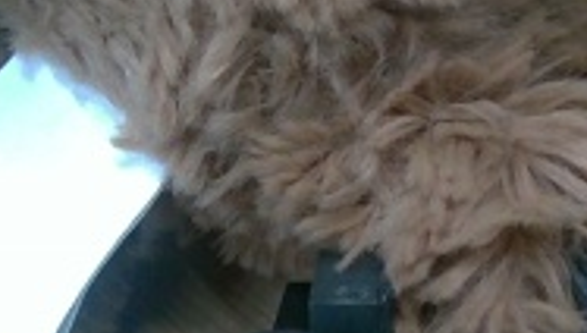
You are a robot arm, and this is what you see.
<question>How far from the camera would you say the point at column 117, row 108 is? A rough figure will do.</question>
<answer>Approx. 10 cm.</answer>
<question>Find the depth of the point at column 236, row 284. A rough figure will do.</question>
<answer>Approx. 15 cm.</answer>
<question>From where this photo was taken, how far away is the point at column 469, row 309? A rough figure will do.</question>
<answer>Approx. 7 cm.</answer>
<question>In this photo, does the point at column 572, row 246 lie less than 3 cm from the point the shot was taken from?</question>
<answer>Nope.</answer>
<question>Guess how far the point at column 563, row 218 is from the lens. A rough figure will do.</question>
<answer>Approx. 8 cm.</answer>
